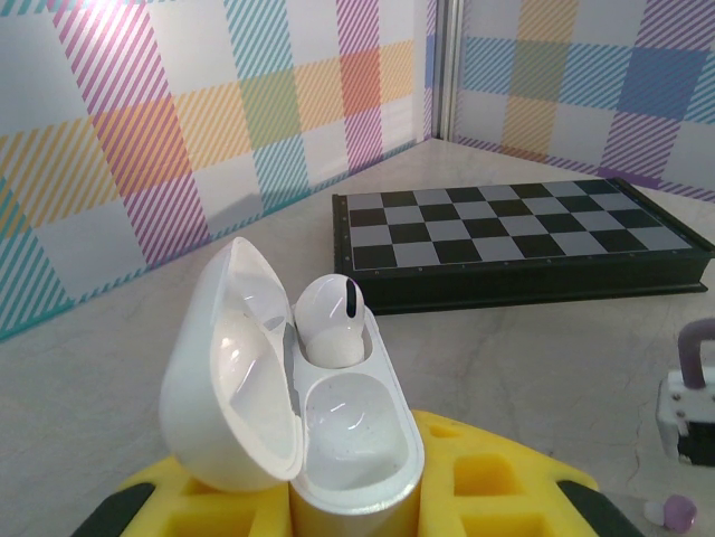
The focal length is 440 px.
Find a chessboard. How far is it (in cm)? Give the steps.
Location: (495, 245)
Edges: (335, 255), (693, 232)
Size in the image = √((693 − 335)² + (255 − 232)²) = 359 px
True size ≈ 35.1 cm
Depth = focal length × true size / size in the image = 440 × 35.1 / 359 = 43.0 cm
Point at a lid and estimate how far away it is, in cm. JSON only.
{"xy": [231, 425], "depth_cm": 5.4}
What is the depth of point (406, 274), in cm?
39.5
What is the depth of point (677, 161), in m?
0.633
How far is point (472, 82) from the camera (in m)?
0.800
